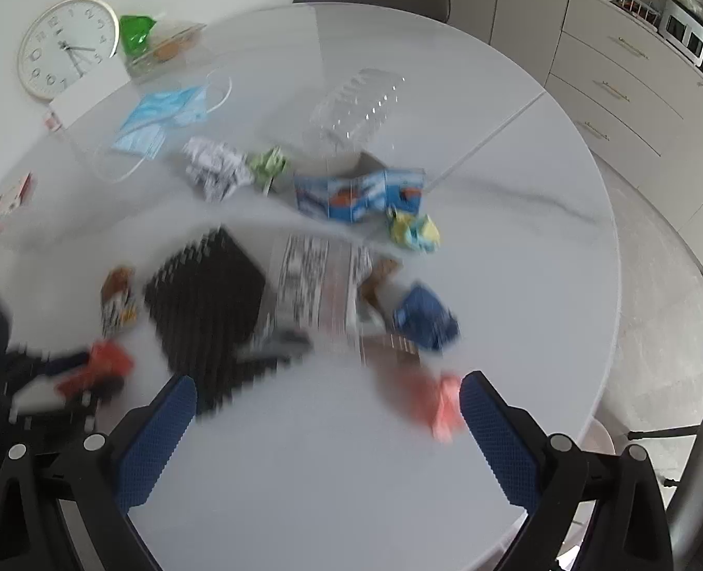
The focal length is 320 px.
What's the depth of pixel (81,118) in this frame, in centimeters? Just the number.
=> 42.9
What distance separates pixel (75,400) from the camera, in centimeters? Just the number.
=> 14.8
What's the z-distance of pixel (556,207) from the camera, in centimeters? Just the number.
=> 27.3
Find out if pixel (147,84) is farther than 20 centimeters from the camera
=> Yes.
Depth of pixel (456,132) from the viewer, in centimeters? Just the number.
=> 32.1
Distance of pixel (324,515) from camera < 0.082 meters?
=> No.
